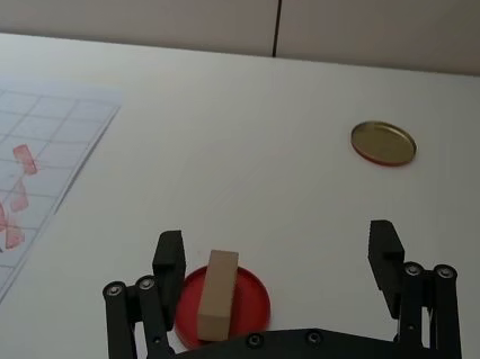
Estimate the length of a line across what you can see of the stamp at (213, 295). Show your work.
Real size ≈ 1.8 cm
Endpoints: (202, 294), (232, 298)
Size in pixels = √((232 − 202)² + (298 − 294)²) = 30 px
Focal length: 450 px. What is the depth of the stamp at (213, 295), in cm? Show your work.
Distance from the camera = focal length × real size / size in pixels = 450 × 1.8 / 30 = 27.0 cm
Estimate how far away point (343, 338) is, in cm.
11.4
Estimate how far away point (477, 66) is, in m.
0.577
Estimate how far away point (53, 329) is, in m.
0.276
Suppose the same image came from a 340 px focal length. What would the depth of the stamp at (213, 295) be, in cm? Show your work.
Distance from the camera = focal length × real size / size in pixels = 340 × 1.8 / 30 = 20.4 cm
